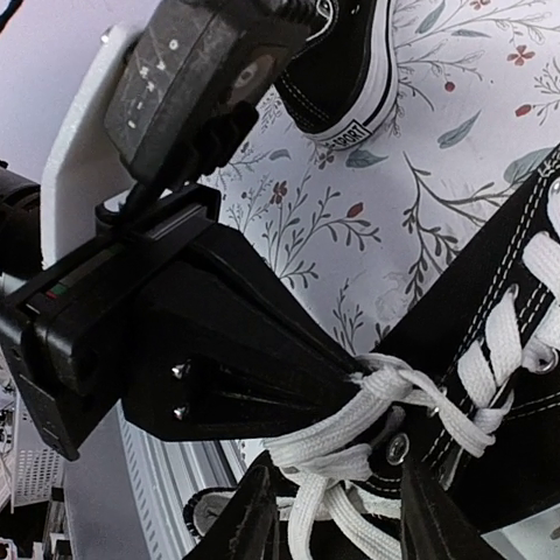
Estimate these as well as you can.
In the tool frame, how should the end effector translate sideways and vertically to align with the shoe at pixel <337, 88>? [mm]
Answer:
right 2 mm, up 95 mm
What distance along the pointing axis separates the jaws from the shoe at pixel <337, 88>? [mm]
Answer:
158 mm
